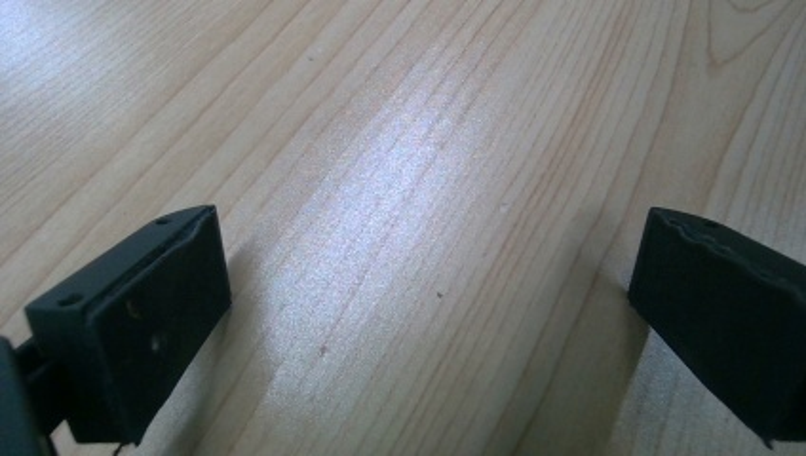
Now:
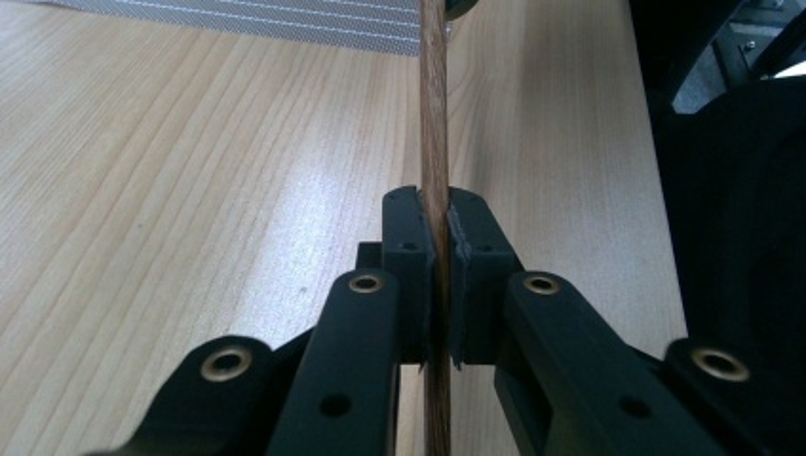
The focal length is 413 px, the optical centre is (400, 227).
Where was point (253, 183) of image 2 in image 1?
[462, 49]
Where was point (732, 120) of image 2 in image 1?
out of view
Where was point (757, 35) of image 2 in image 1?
out of view
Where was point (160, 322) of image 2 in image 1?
[312, 183]
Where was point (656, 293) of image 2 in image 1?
out of view
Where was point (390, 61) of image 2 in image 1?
out of view
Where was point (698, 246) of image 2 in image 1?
out of view
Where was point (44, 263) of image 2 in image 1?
[194, 69]
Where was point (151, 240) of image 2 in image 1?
[321, 80]
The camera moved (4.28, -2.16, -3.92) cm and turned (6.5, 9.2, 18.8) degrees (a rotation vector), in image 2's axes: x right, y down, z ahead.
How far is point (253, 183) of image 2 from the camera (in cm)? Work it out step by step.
Same point in image 1: (462, 49)
Lens distortion: small
Corrected for the turn = (462, 49) rotated by (-6.5, -9.2, -18.8) degrees = (345, 102)
Shift in x = 345 - 253 = 92 px
Pixels from centre = 345 - 400 = -55 px
Depth = (focal length × move right - pixels from centre × move ahead) / shift = (413 × 4.28 - (-55) × (-3.92)) / 92 = (1767.64 - 215.6) / 92 = 1552.04 / 92 = 16.9 cm
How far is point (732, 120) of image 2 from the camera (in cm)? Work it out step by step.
Same point in image 1: out of view, so can't triangulate
Depth ≈ 21.4 cm
